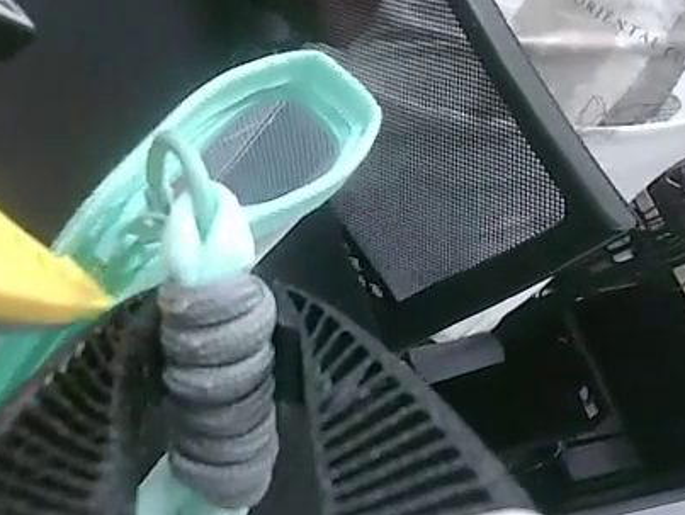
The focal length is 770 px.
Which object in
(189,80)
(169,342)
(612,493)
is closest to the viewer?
(169,342)

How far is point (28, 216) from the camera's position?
0.38 meters

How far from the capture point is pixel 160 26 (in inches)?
21.11

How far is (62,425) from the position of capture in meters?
0.09

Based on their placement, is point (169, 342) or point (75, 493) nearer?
point (75, 493)

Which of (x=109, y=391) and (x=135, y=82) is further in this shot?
(x=135, y=82)

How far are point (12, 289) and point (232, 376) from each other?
37 mm

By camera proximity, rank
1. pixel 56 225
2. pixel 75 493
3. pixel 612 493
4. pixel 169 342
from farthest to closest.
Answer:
1. pixel 612 493
2. pixel 56 225
3. pixel 169 342
4. pixel 75 493

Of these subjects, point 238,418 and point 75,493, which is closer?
point 75,493

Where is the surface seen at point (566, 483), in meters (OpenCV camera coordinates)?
(0.552, 0.557, 2.018)

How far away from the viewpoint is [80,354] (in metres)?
0.11

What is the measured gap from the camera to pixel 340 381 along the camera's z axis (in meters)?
0.11

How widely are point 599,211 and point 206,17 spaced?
323mm

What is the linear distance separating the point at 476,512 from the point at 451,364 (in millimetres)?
872

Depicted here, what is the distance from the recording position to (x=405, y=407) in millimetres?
103

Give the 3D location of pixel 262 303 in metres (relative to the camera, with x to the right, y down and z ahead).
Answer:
(-0.013, 0.007, 0.125)

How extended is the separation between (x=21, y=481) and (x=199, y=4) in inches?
21.86

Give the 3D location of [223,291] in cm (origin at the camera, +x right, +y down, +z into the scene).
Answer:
(-1.9, 0.5, 12.2)

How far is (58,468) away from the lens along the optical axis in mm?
89

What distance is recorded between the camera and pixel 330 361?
0.11 meters

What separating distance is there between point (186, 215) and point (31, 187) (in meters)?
0.29

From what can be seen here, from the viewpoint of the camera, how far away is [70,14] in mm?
471
